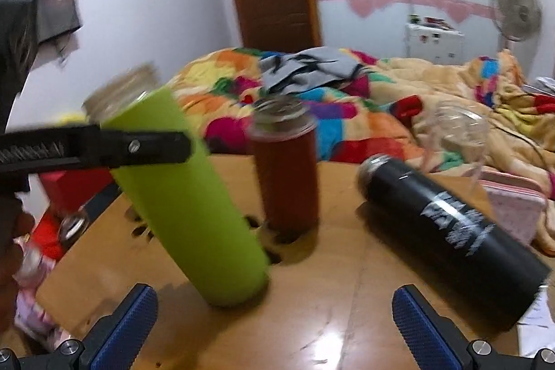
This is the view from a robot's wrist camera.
**Question:** If the wrist camera were aimed at the black bottle near x=451, y=235, which way should it pan to aim at the cup, left or right?
**Answer:** left

**Question:** If a hook dragged the cup horizontally until it reached the nearer side edge of the picture, would it move right or left?
**Answer:** left

**Question:** From the camera's view, to catch the brown open-topped bottle near x=286, y=167 before it topples sideways into the black bottle near x=451, y=235, put the support on its left or right side?
**Answer:** right

**Question:** If someone viewed this photo upside down, would the brown open-topped bottle near x=286, y=167 look higher than the black bottle near x=451, y=235 to them?
**Answer:** no

**Question:** If the picture were mirrored top-to-bottom, would the brown open-topped bottle near x=286, y=167 then sit nearer the bottom edge than the black bottle near x=451, y=235?
**Answer:** yes

